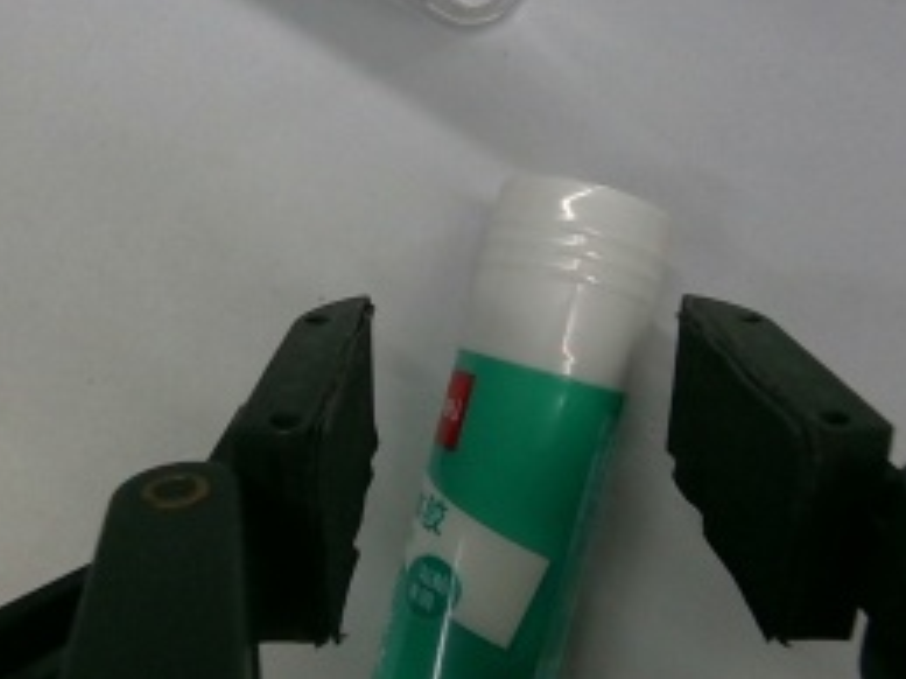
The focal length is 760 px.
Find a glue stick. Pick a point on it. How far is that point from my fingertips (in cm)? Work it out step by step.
Where the fingertips would meet: pixel (520, 348), depth: about 11.2 cm
Glue stick: pixel (515, 498), depth: about 9.8 cm
Ahead = object depth - fingertip depth = 9.8 - 11.2 = -1.4 cm
Right of the fingertips: about -0.2 cm
Down from the fingertips: about 1.9 cm
Straight-line distance = sqrt(ahead^2 + right^2 + down^2) = sqrt((-1.4)^2 + (-0.2)^2 + 1.9^2) = 2.4 cm
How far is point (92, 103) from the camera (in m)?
0.134
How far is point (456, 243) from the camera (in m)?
0.126
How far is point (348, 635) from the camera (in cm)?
12.2
